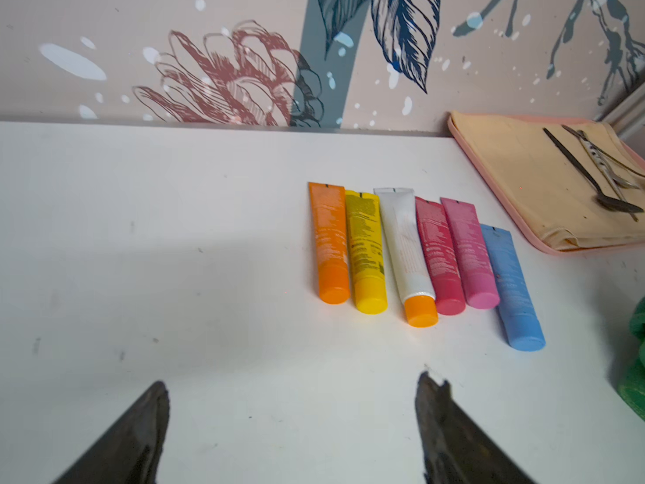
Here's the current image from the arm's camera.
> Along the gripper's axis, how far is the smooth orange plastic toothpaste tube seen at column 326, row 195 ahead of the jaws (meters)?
Roughly 0.273 meters
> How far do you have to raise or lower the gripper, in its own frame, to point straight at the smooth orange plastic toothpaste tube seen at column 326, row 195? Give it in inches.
1.7 inches down
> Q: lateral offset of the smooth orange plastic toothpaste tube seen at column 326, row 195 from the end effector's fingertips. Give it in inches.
1.8 inches to the right
